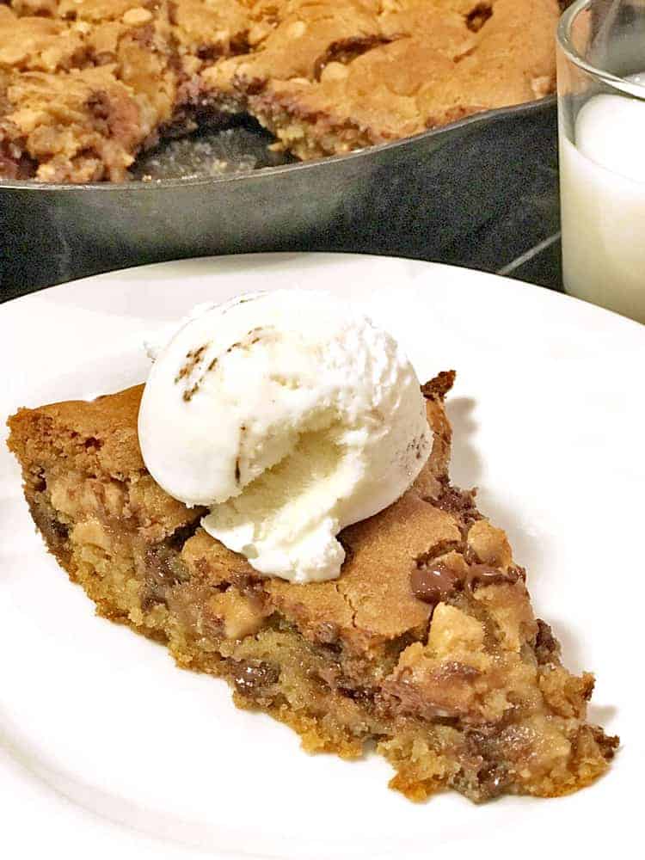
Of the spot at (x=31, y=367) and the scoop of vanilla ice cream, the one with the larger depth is the spot at (x=31, y=367).
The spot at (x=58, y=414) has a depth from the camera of 35.4 cm.
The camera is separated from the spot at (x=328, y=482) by 32.5 cm.
